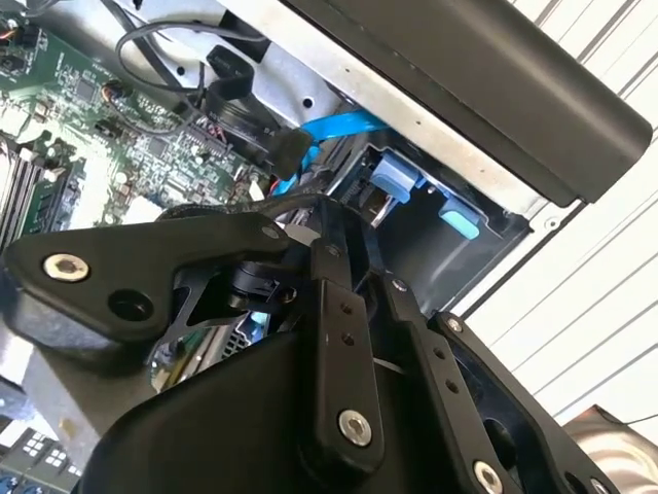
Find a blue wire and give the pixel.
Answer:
(334,126)

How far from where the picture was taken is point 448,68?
12.4 centimetres

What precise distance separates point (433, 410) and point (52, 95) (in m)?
0.337

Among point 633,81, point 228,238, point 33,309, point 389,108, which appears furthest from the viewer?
point 633,81

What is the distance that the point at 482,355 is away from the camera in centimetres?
10.9

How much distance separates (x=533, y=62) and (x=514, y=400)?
0.100 meters

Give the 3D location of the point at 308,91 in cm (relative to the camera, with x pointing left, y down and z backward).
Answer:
(0.9, -7.5, -19.8)

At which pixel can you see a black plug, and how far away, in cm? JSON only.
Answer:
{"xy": [280, 144], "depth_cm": 11.3}

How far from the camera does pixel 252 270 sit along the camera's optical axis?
0.105 m

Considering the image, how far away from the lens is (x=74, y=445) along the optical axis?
0.206ft

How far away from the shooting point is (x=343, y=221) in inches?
6.01

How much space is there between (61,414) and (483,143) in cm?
13.2

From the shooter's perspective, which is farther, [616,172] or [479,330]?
[479,330]

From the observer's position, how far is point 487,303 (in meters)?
0.357

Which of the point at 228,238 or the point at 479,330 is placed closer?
the point at 228,238

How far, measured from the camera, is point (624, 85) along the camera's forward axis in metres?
0.267

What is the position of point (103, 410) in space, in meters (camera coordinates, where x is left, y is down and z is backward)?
(0.035, 0.026, -0.062)

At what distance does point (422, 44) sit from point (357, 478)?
0.381ft

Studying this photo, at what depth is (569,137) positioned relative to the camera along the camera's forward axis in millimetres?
131
